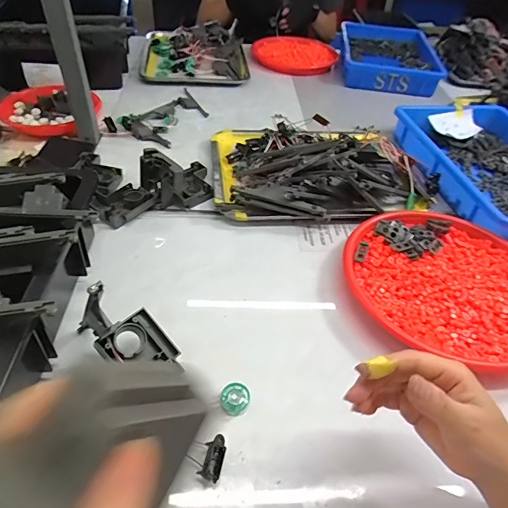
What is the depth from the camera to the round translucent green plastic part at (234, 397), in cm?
38.4
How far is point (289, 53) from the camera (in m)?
1.062
